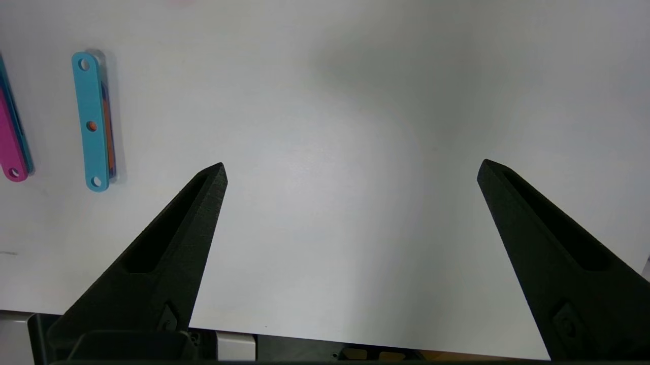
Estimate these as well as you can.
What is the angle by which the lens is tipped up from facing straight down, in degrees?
16°
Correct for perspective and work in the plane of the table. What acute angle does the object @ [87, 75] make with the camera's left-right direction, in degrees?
84°
